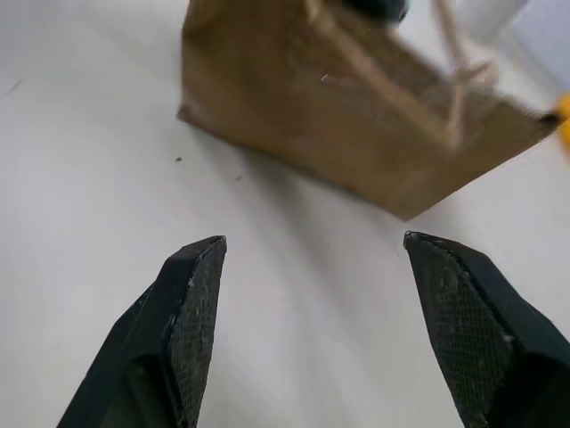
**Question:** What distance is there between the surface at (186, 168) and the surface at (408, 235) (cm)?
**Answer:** 16.1 centimetres

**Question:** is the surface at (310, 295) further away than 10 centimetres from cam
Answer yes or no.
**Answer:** yes

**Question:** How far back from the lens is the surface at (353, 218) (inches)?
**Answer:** 10.1 inches

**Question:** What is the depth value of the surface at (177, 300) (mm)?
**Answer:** 66 millimetres

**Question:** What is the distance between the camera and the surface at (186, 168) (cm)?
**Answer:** 22.7 centimetres

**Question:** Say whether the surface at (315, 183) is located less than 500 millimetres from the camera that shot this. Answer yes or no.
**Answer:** yes

